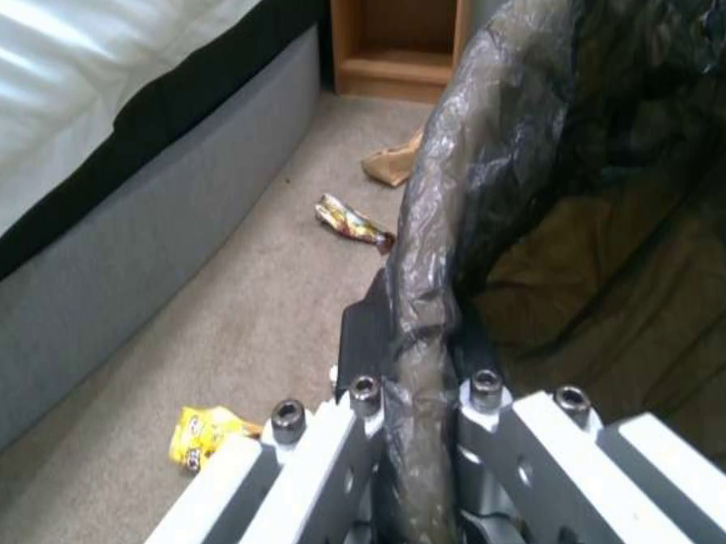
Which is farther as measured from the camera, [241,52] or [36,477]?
[241,52]

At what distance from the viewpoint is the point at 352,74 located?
4.007 feet

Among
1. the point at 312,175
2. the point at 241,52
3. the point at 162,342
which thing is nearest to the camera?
the point at 162,342

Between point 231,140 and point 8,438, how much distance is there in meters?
0.487

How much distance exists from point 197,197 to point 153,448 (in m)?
0.330

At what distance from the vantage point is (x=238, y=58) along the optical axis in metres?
0.762

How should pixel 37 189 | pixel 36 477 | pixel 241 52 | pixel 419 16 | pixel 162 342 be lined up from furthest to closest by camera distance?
pixel 419 16
pixel 241 52
pixel 162 342
pixel 36 477
pixel 37 189

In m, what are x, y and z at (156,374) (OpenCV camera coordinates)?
(-0.317, 0.119, 0.604)

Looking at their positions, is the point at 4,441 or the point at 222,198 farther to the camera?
the point at 222,198

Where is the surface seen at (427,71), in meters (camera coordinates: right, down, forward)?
(0.192, -0.448, 1.175)

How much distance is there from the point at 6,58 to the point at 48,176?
103 mm

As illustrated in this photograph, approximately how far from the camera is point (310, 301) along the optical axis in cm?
70.2

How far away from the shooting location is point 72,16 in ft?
1.389

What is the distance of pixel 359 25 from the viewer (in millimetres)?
1279

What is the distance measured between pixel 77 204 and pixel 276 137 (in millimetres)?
468

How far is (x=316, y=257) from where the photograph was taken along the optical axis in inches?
30.47

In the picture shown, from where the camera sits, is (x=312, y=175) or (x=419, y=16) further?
(x=419, y=16)

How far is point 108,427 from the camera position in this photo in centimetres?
55.2

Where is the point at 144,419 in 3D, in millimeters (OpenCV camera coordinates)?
(-312, 158, 559)

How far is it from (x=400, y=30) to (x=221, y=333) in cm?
100.2

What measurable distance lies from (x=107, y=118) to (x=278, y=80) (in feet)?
1.473

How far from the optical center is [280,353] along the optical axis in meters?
0.630

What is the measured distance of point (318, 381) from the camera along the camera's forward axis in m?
0.598
